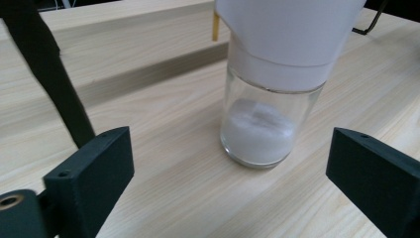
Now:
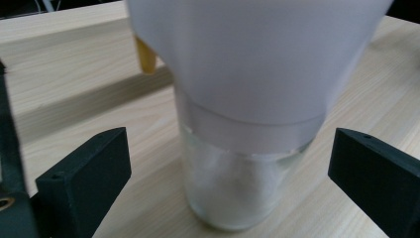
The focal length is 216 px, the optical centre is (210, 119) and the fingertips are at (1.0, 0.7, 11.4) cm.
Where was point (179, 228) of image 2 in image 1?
[217, 167]
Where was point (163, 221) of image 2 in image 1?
[203, 164]
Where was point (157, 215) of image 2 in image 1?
[197, 160]
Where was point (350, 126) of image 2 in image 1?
[350, 105]
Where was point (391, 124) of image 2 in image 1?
[387, 103]
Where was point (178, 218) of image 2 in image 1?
[216, 161]
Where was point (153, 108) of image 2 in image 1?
[187, 85]
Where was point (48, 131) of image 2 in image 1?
[104, 99]
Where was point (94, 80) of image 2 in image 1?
[134, 62]
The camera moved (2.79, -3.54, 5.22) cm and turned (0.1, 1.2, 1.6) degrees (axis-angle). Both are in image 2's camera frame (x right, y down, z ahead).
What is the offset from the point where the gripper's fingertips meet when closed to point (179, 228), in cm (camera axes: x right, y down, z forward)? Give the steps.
Match in image 1: (217, 167)
Lens distortion: small
Corrected for the turn = (217, 167) rotated by (-0.1, -1.2, -1.6) degrees = (214, 167)
Shift in y = 167 − 228 = -61 px
Pixels from centre = 167 − 119 = 48 px
Depth = (focal length × move down − pixels from centre × move ahead) ÷ shift = (216 × (-3.54) − 48 × 5.22) ÷ (-61) = (-764.64 − 250.56) ÷ (-61) = -1015.2 ÷ (-61) = 16.6 cm
Right of the camera = (x − centre x) × depth ÷ focal length = (179 − 210) × 16.6 ÷ 216 = -2.4 cm
Down from the camera = (y − centre y) × depth ÷ focal length = (228 − 119) × 16.6 ÷ 216 = 8.4 cm
Offset = (right, down, depth) − fingertips = (-2.4, 8.4, 16.6) − (1.0, 0.7, 11.4) = (-3.4, 7.7, 5.2) cm
Would the fingertips close on that exact spot? no
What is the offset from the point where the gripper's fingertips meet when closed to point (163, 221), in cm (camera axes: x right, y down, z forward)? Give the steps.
Match in image 1: (203, 164)
Lens distortion: small
Corrected for the turn = (203, 164) rotated by (-0.1, -1.2, -1.6) degrees = (200, 165)
Shift in y = 165 − 221 = -56 px
Pixels from centre = 165 − 119 = 46 px
Depth = (focal length × move down − pixels from centre × move ahead) ÷ shift = (216 × (-3.54) − 46 × 5.22) ÷ (-56) = (-764.64 − 240.12) ÷ (-56) = -1004.76 ÷ (-56) = 17.9 cm
Right of the camera = (x − centre x) × depth ÷ focal length = (163 − 210) × 17.9 ÷ 216 = -3.9 cm
Down from the camera = (y − centre y) × depth ÷ focal length = (221 − 119) × 17.9 ÷ 216 = 8.5 cm
Offset = (right, down, depth) − fingertips = (-3.9, 8.5, 17.9) − (1.0, 0.7, 11.4) = (-4.9, 7.8, 6.5) cm
Would the fingertips close on that exact spot? no
